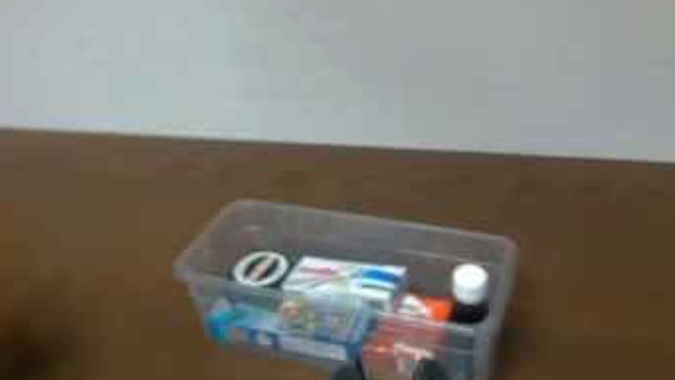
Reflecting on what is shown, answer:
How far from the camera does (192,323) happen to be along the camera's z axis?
71.7 centimetres

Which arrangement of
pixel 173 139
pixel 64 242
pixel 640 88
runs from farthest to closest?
pixel 173 139 > pixel 64 242 > pixel 640 88

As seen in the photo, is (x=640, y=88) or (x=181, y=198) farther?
(x=181, y=198)

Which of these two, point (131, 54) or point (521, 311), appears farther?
point (131, 54)

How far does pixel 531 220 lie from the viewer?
2.593 feet

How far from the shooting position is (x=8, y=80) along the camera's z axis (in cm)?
114.3

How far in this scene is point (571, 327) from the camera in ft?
2.087

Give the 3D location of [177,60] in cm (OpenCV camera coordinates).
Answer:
(-24.5, -20.1, 101.1)

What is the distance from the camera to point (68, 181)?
3.332 ft

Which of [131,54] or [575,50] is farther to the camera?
[131,54]

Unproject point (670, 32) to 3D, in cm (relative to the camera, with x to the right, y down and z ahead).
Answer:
(41.5, -19.6, 76.3)

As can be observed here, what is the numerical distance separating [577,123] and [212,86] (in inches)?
21.69

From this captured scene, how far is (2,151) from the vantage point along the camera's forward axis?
1.129 metres

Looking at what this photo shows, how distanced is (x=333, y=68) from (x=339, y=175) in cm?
15.5

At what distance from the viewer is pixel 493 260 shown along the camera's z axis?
0.626 m

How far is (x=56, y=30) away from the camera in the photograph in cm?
105.6

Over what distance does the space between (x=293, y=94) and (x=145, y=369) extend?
46.6 cm

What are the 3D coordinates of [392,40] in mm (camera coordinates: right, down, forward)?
(78, -207, 883)

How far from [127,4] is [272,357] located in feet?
1.997

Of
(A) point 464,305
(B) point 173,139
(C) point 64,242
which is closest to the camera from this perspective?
(A) point 464,305

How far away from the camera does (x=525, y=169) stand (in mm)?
887

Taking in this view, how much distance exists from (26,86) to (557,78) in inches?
34.53

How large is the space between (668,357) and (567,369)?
3.84 inches
